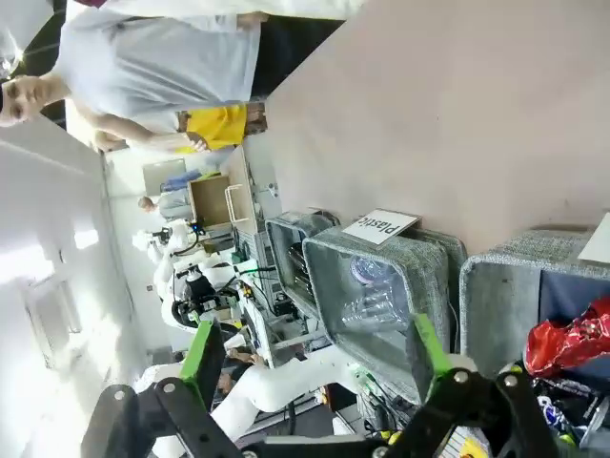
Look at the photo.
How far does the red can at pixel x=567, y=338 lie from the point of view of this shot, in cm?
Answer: 22.5 centimeters
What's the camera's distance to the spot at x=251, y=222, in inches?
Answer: 89.2 inches
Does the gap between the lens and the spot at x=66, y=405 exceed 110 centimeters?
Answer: yes
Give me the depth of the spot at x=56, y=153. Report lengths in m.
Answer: 3.135 meters
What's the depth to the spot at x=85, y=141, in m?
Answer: 4.067 meters
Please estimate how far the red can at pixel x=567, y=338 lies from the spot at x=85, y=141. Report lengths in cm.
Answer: 527.5 centimeters
